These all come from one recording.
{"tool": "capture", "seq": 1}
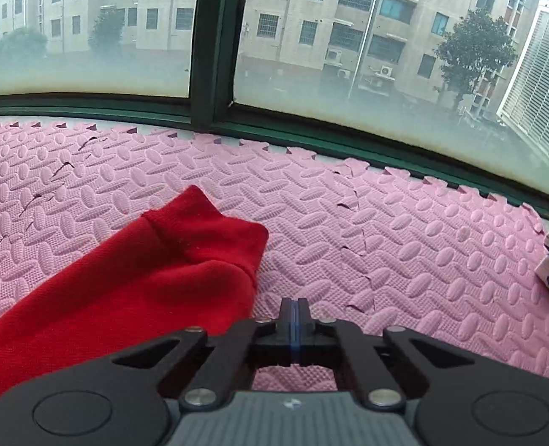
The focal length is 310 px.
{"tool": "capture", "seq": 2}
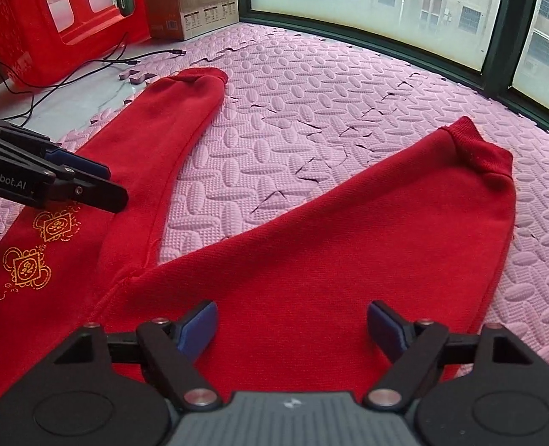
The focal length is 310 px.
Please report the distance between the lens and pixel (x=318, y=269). That's 18.1 cm.
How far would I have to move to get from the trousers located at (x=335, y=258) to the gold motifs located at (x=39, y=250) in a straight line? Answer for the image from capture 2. They're about 22.4 cm apart.
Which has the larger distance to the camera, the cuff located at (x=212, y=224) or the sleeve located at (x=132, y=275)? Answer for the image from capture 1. The cuff.
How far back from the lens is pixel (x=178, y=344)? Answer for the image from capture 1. Roughly 7.6 cm from the viewpoint.
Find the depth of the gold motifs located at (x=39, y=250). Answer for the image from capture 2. Maybe 19.7 cm.
